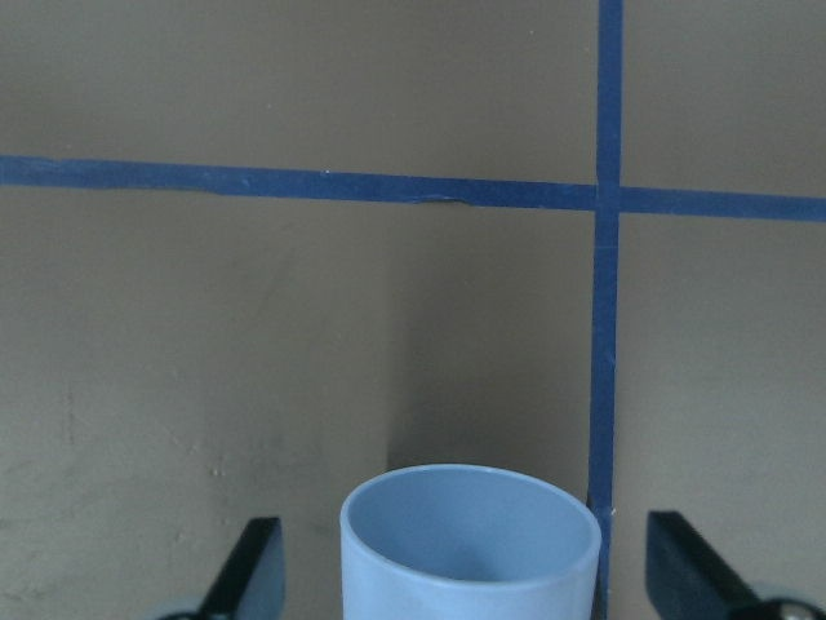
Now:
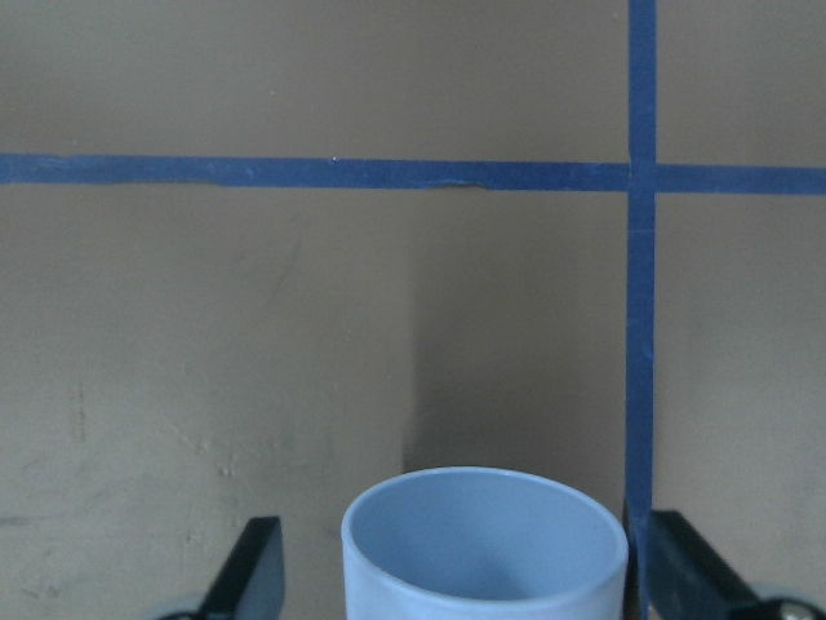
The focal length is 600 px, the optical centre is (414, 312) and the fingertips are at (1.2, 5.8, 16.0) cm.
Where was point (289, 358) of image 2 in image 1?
[280, 362]
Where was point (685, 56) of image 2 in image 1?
[648, 88]
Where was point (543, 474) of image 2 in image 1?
[521, 471]
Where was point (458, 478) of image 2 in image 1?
[444, 474]
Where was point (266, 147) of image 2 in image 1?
[261, 158]
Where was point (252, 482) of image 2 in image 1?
[242, 482]
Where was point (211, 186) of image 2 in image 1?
[206, 194]
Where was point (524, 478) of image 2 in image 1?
[504, 474]
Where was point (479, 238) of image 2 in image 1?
[461, 250]
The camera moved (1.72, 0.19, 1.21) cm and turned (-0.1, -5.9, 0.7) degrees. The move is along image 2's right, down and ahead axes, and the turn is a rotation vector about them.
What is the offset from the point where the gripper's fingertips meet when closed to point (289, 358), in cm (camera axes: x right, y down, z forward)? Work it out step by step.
In image 1: (280, 362)
Lens distortion: small
With the camera's turn undone = (280, 362) rotated by (0.1, 5.9, -0.7) degrees = (344, 361)
Parallax in x = 344 - 289 = 55 px
Pixels from centre = 344 - 414 = -70 px
Depth = (focal length * move right - pixels from centre * move ahead) / parallax = (600 * 1.72 - (-70) * 1.21) / 55 = (1032 - (-84.7)) / 55 = 1116.7 / 55 = 20.3 cm
Right of the camera = (x - centre x) * depth / focal length = (289 - 414) * 20.3 / 600 = -4.2 cm
Down from the camera = (y - centre y) * depth / focal length = (358 - 312) * 20.3 / 600 = 1.6 cm
Offset = (right, down, depth) - fingertips = (-4.2, 1.6, 20.3) - (1.2, 5.8, 16.0) = (-5.4, -4.2, 4.3) cm
Between the fingers? no
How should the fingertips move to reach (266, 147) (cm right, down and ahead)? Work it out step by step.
In image 1: (261, 158)
Lens distortion: small
With the camera's turn undone = (261, 158) rotated by (0.1, 5.9, -0.7) degrees = (323, 162)
Parallax in x = 323 - 266 = 57 px
Pixels from centre = 323 - 414 = -91 px
Depth = (focal length * move right - pixels from centre * move ahead) / parallax = (600 * 1.72 - (-91) * 1.21) / 57 = (1032 - (-110.11)) / 57 = 1142.11 / 57 = 20.0 cm
Right of the camera = (x - centre x) * depth / focal length = (266 - 414) * 20.0 / 600 = -4.9 cm
Down from the camera = (y - centre y) * depth / focal length = (147 - 312) * 20.0 / 600 = -5.5 cm
Offset = (right, down, depth) - fingertips = (-4.9, -5.5, 20.0) - (1.2, 5.8, 16.0) = (-6.1, -11.3, 4.0) cm
Between the fingers? no
